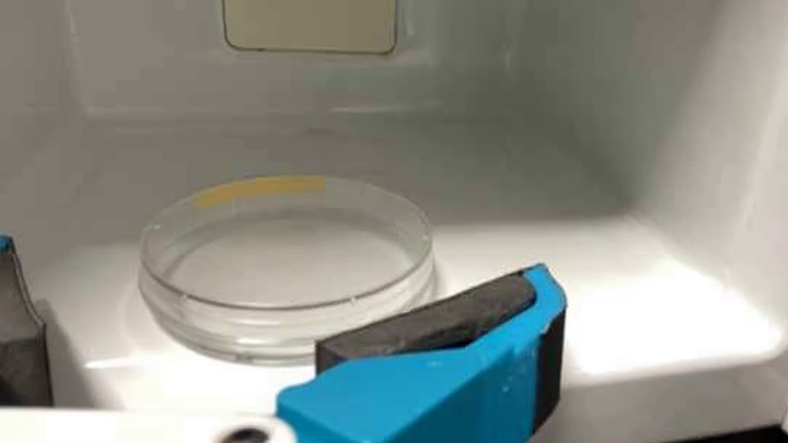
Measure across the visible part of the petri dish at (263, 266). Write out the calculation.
Actual size ≈ 9.4 cm
Opposite edges: (140, 269), (432, 269)
Size in pixels = 432 - 140 = 292 px
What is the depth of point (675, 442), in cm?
23.9
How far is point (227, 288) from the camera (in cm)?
22.8
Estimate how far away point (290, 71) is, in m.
0.432
